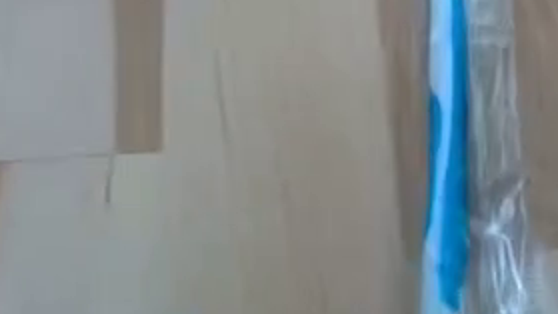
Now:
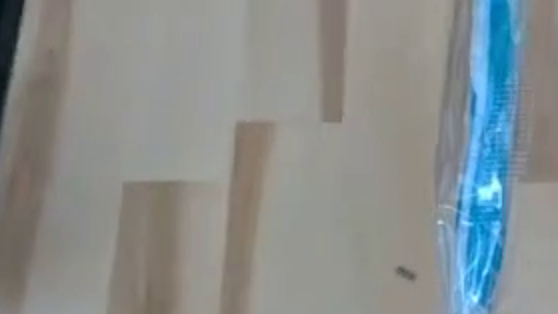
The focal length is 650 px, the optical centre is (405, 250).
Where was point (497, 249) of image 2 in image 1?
moved
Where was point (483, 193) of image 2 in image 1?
moved
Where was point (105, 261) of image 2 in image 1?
out of view
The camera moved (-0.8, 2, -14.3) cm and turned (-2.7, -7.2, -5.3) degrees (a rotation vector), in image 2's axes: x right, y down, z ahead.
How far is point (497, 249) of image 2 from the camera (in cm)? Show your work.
Match in image 1: it moved, so can't triangulate
Depth ~ 11.1 cm
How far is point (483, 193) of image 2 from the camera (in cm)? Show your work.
Match in image 1: it moved, so can't triangulate
Depth ~ 11.3 cm
